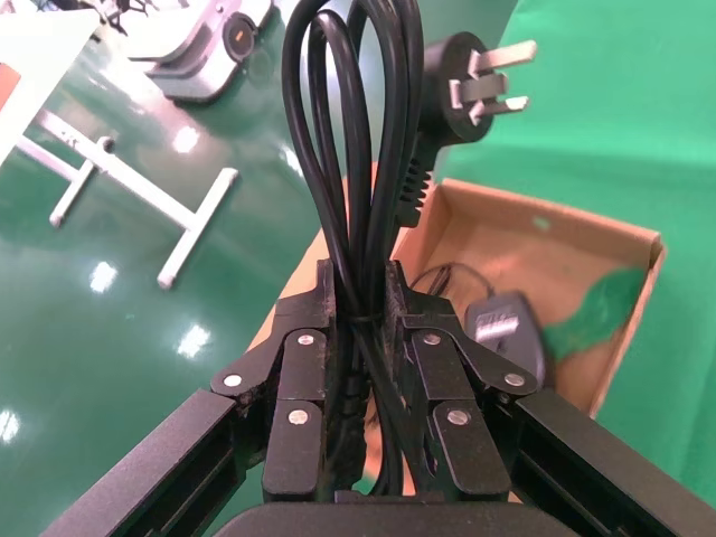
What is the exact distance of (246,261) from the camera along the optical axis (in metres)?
1.61

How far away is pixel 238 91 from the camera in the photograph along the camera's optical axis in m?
2.06

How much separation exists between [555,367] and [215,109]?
1.99 meters

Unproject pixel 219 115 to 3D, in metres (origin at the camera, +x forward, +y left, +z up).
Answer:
(2.033, 0.586, 0.646)

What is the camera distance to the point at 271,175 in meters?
1.75

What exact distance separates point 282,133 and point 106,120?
1.14m

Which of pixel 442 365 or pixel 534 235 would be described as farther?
pixel 534 235

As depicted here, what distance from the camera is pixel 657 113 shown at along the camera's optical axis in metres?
0.45

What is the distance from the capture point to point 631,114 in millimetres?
454

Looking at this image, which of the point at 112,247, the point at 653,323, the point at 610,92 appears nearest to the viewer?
the point at 653,323

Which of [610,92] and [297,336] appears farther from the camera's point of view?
[610,92]

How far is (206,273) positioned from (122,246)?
0.44 metres

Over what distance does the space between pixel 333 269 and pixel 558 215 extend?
0.967ft

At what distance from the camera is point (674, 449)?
1.118 feet

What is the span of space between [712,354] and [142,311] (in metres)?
1.64

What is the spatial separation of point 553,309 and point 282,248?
4.101ft

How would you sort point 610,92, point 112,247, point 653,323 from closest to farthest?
point 653,323 → point 610,92 → point 112,247

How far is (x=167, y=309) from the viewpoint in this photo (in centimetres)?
161.8

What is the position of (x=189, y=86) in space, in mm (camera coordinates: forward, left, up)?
(2050, 723, 780)

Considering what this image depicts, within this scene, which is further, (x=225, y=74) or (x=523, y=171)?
(x=225, y=74)

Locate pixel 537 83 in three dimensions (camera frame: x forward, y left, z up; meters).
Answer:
(0.511, -0.184, 0.190)

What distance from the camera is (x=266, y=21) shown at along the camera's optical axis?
2207 millimetres

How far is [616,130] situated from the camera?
1.490 feet
